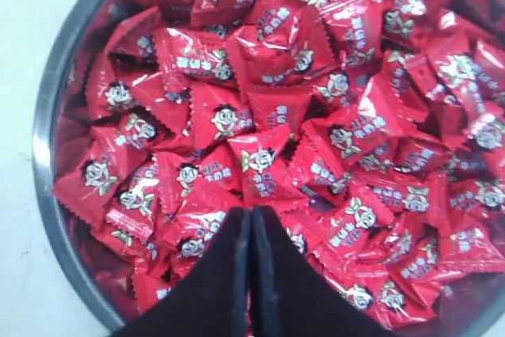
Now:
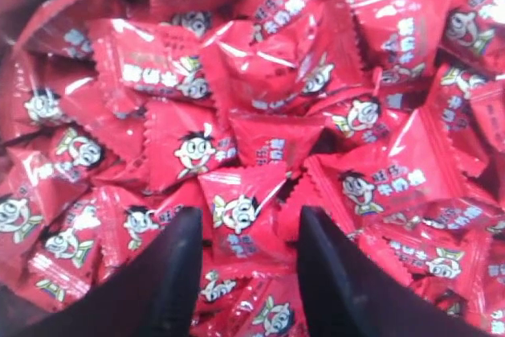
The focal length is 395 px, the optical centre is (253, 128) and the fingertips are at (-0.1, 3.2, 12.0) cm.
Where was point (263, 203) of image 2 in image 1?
[276, 152]
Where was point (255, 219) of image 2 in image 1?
[272, 163]
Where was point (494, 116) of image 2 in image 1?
[424, 76]
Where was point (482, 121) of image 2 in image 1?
[418, 81]
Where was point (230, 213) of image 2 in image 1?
[253, 160]
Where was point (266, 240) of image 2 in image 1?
[281, 178]
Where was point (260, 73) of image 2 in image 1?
[266, 55]
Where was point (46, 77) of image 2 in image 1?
[118, 76]
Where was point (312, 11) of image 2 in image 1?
[295, 14]
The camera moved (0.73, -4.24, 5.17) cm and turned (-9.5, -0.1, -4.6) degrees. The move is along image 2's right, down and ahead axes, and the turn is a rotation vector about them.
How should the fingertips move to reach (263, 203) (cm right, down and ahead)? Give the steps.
Same point in image 1: (276, 152)
Lens distortion: small
Corrected for the turn = (276, 152) rotated by (9.5, 0.1, 4.6) degrees = (277, 88)
Parallax in y = 88 - 203 = -115 px
Pixels from centre = 88 - 128 = -40 px
Depth = (focal length * move down - pixels from centre * move ahead) / parallax = (395 * (-4.24) - (-40) * 5.17) / (-115) = (-1674.8 - (-206.8)) / (-115) = -1468 / (-115) = 12.8 cm
Right of the camera = (x - centre x) * depth / focal length = (263 - 253) * 12.8 / 395 = 0.3 cm
Down from the camera = (y - centre y) * depth / focal length = (203 - 128) * 12.8 / 395 = 2.4 cm
From the fingertips = (right, down, depth) - fingertips = (0.3, 2.4, 12.8) - (-0.1, 3.2, 12.0) = (0.4, -0.8, 0.8) cm
Is that point where the fingertips would close? maybe
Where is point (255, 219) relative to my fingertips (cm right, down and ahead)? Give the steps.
Same point in image 1: (272, 163)
Lens distortion: small
Corrected for the turn = (272, 163) rotated by (9.5, 0.1, 4.6) degrees = (272, 99)
Parallax in y = 99 - 219 = -120 px
Pixels from centre = 99 - 128 = -29 px
Depth = (focal length * move down - pixels from centre * move ahead) / parallax = (395 * (-4.24) - (-29) * 5.17) / (-120) = (-1674.8 - (-149.93)) / (-120) = -1524.87 / (-120) = 12.7 cm
Right of the camera = (x - centre x) * depth / focal length = (255 - 253) * 12.7 / 395 = 0.1 cm
Down from the camera = (y - centre y) * depth / focal length = (219 - 128) * 12.7 / 395 = 2.9 cm
From the fingertips = (right, down, depth) - fingertips = (0.1, 2.9, 12.7) - (-0.1, 3.2, 12.0) = (0.2, -0.3, 0.7) cm
Is that point where the fingertips would close? maybe
